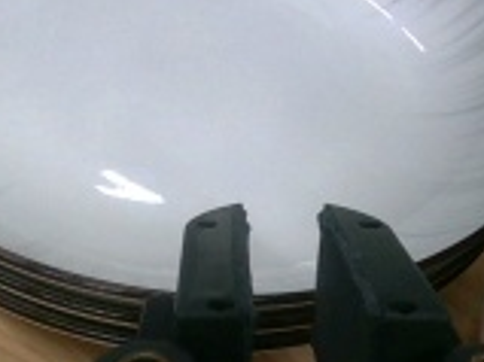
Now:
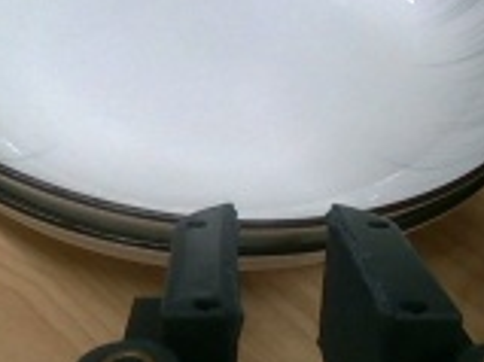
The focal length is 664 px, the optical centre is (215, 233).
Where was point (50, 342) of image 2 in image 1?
out of view
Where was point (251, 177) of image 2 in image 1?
hidden
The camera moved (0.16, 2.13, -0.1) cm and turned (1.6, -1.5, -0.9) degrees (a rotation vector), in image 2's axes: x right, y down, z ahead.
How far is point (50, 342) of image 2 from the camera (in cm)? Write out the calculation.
Same point in image 1: out of view, so can't triangulate
Estimated depth ≈ 14.3 cm
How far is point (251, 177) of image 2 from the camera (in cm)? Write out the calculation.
Same point in image 1: hidden, so can't triangulate
Estimated depth ≈ 16.3 cm
